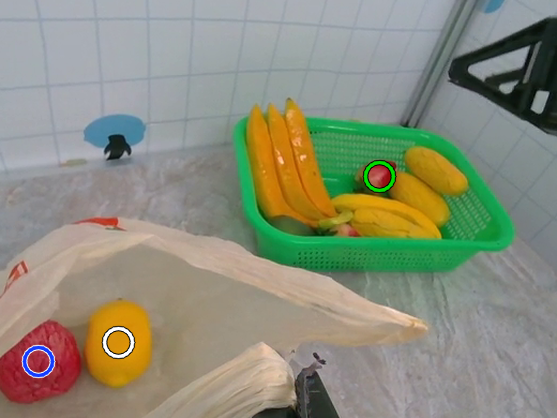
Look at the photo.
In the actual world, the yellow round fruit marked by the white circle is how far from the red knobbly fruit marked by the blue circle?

approx. 6.5 cm

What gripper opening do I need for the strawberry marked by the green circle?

approx. 5.4 cm

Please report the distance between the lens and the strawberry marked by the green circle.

approx. 66.0 cm

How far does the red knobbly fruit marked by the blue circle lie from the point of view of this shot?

approx. 34.9 cm

